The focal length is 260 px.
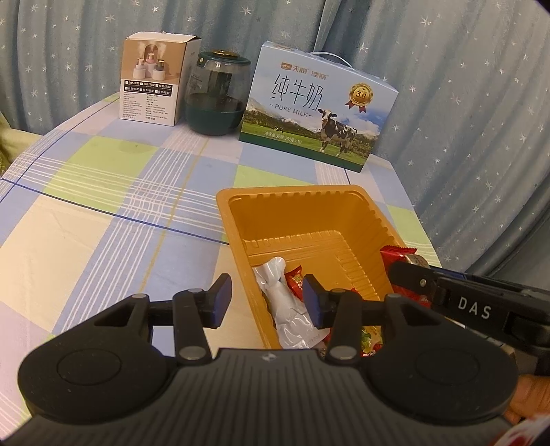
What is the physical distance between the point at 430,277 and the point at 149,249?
0.924 ft

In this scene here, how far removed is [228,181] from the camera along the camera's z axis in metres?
0.40

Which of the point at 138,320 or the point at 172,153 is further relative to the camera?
the point at 172,153

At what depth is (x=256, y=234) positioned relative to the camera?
1.051ft

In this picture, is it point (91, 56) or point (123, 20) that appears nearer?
point (123, 20)

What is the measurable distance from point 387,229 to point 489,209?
2.888 feet

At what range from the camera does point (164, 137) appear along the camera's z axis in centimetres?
44.9

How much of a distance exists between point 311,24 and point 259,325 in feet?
1.95

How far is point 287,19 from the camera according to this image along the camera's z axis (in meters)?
0.45

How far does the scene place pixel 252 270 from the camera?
21.7cm

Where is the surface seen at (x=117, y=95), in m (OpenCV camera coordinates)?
(-0.408, -0.331, 0.551)

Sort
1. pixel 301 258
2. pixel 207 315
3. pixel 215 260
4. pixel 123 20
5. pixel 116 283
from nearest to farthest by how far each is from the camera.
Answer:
1. pixel 207 315
2. pixel 116 283
3. pixel 215 260
4. pixel 301 258
5. pixel 123 20

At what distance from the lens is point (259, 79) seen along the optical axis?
0.42 m

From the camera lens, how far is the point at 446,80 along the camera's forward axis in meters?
0.53

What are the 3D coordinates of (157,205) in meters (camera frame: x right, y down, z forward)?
(-0.151, -0.017, 0.327)

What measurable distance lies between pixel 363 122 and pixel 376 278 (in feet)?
1.02

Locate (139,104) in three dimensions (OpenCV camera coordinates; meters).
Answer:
(-0.266, -0.235, 0.446)

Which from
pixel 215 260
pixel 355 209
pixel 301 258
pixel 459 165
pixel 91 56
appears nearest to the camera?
pixel 215 260

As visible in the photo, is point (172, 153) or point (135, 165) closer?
point (135, 165)

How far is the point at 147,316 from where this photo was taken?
8.1 centimetres

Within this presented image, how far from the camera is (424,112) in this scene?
610 mm

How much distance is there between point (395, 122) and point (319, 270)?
54.8 centimetres

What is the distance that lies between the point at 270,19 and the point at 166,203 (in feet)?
1.59
